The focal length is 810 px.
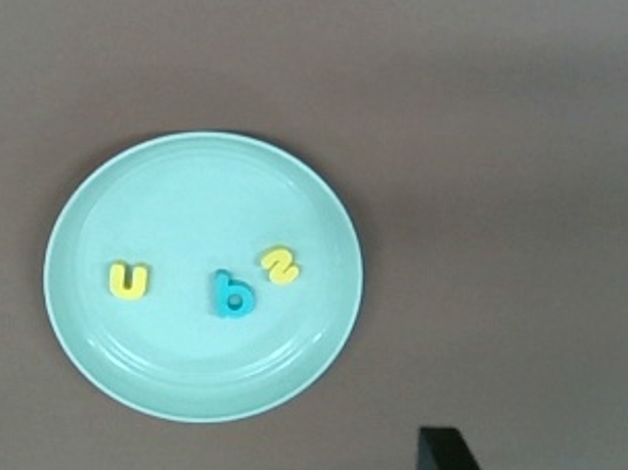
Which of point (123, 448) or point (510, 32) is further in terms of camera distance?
point (123, 448)

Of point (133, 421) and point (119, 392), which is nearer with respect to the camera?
point (119, 392)

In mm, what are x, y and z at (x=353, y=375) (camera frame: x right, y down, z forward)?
(26, 95, 566)

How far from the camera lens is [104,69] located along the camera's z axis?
1.528 feet

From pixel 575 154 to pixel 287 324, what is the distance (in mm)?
215

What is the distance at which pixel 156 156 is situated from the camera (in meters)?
0.48

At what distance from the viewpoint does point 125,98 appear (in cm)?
47.4

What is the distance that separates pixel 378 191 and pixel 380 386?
142mm

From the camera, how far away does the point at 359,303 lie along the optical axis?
0.55m

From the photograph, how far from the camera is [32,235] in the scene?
1.639 feet

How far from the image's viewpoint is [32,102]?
1.534 feet

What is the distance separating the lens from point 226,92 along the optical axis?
48.1cm

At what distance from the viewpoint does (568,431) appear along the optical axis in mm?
603

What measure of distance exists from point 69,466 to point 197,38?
1.033 ft

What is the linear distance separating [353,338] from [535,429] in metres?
0.15

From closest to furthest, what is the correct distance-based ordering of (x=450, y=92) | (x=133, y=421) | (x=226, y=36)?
1. (x=226, y=36)
2. (x=450, y=92)
3. (x=133, y=421)

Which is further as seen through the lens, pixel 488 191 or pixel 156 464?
pixel 156 464

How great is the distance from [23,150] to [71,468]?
234mm

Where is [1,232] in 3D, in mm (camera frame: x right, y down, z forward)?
(-199, -1, 496)

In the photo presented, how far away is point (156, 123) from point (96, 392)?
194 mm

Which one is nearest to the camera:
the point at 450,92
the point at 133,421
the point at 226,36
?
the point at 226,36

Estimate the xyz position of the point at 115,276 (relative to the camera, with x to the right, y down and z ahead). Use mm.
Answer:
(-127, 26, 507)

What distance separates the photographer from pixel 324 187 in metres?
0.48
